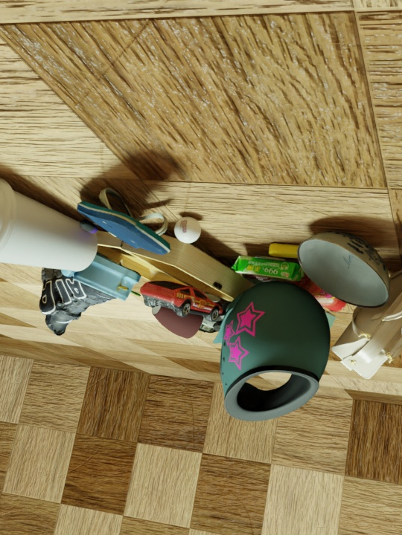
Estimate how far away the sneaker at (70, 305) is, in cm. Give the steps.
Opposite edges: (40, 297), (113, 297)
Physical size parallel to the image plane ≈ 14.8 cm
Size in the image = 113 − 40 = 73 px
Focal length ≈ 680 px
Depth = focal length × physical size ÷ size in the image = 680 × 14.8 ÷ 73 = 137.9 cm
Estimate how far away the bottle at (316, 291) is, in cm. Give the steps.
Opposite edges: (297, 281), (340, 310)
Physical size parallel to the image plane ≈ 9.7 cm
Size in the image = √((340 − 297)² + (310 − 281)²) = 52 px
Depth = focal length × physical size ÷ size in the image = 680 × 9.7 ÷ 52 = 126.8 cm
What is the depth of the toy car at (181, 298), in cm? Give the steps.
Opposite edges: (140, 287), (222, 313)
Physical size parallel to the image plane ≈ 15.6 cm
Size in the image = √((222 − 140)² + (313 − 287)²) = 86 px
Depth = focal length × physical size ÷ size in the image = 680 × 15.6 ÷ 86 = 123.3 cm
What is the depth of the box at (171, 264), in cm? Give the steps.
Opposite edges: (97, 239), (253, 283)
Physical size parallel to the image plane ≈ 28.9 cm
Size in the image = √((253 − 97)² + (283 − 239)²) = 162 px
Depth = focal length × physical size ÷ size in the image = 680 × 28.9 ÷ 162 = 121.3 cm
